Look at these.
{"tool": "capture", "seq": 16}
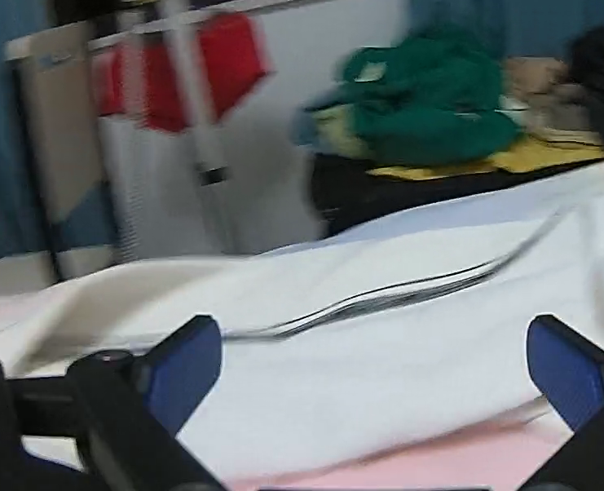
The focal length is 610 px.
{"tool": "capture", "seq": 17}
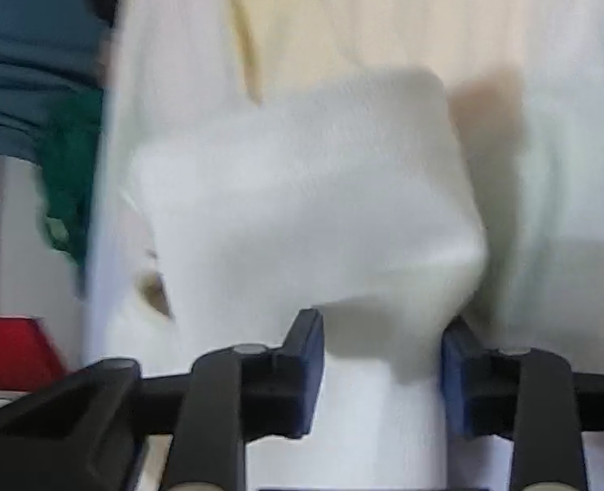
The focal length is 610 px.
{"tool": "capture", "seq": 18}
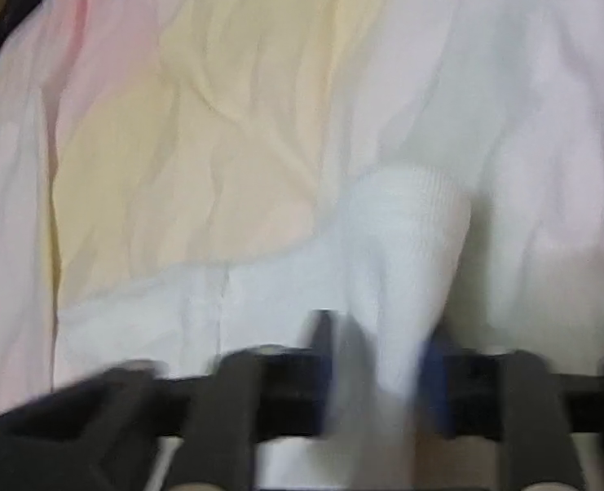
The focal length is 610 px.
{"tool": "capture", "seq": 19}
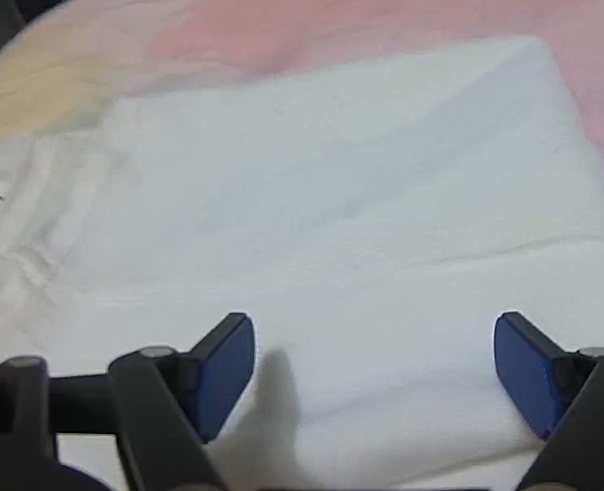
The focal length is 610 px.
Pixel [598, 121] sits 0.29 m from the camera.
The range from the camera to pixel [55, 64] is 0.54 m.
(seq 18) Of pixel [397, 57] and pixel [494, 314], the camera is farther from pixel [397, 57].
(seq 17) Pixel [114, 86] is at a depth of 0.62 m.
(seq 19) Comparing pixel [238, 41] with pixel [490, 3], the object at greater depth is pixel [238, 41].
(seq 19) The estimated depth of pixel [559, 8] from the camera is 0.38 m.
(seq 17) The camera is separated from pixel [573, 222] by 0.15 m.
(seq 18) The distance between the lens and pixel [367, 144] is 0.25 m.
